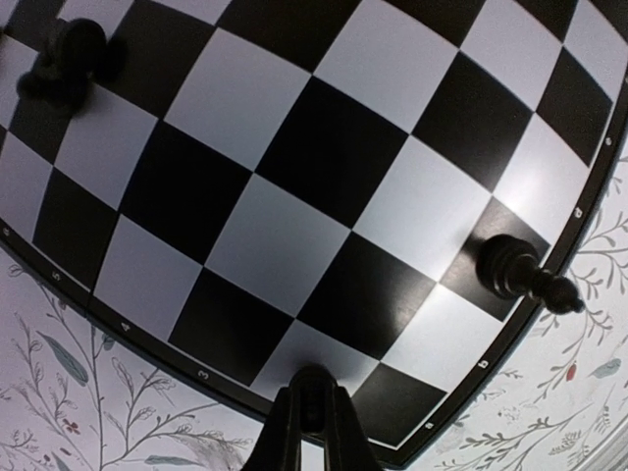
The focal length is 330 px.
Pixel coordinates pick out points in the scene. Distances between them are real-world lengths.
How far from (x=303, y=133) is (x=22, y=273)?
142 mm

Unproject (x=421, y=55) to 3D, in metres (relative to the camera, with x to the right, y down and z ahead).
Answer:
(0.032, -0.050, 0.083)

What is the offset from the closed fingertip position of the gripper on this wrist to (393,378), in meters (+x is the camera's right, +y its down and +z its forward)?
(0.027, -0.002, 0.009)

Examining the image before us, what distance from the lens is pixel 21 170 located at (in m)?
0.090

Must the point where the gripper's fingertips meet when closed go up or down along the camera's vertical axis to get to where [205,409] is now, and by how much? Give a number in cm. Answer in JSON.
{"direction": "down", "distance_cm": 2.5}

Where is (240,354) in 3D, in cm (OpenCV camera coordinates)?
(-2.3, 4.0, 10.1)

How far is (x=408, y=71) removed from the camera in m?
0.084

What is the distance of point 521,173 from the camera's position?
89 mm

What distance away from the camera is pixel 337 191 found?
3.59 inches

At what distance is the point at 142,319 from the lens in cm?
10.0

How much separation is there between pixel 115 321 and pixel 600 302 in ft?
0.681

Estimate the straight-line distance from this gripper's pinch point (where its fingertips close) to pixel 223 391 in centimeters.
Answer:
3.3

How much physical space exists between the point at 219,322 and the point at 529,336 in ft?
0.412

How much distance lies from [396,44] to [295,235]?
0.204ft

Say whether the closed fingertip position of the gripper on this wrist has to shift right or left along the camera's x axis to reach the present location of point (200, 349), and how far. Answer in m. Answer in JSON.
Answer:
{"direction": "left", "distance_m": 0.037}

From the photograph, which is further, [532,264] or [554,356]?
[554,356]

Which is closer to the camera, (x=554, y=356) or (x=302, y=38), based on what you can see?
(x=302, y=38)

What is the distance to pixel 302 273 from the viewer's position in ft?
0.314

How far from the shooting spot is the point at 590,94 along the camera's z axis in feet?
0.275

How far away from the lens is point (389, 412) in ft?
0.348

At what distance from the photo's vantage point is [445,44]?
0.271ft

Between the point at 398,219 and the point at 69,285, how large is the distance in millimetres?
114

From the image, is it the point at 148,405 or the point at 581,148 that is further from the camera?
the point at 148,405

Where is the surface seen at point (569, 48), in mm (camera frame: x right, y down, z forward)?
(91, -64, 81)

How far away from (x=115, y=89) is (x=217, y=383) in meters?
0.102
